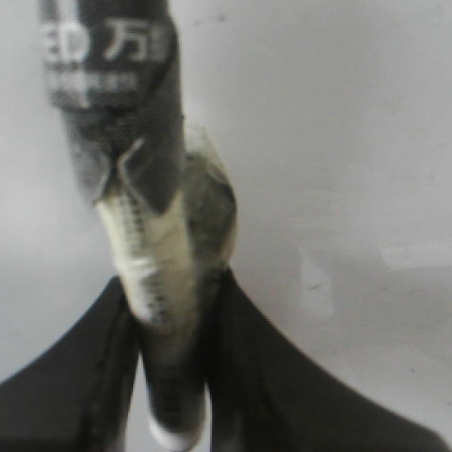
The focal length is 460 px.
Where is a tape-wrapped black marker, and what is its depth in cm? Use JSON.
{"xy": [110, 51], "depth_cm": 5.8}
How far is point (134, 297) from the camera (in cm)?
9.1
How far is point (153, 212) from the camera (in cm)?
7.8
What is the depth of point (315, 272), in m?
0.120
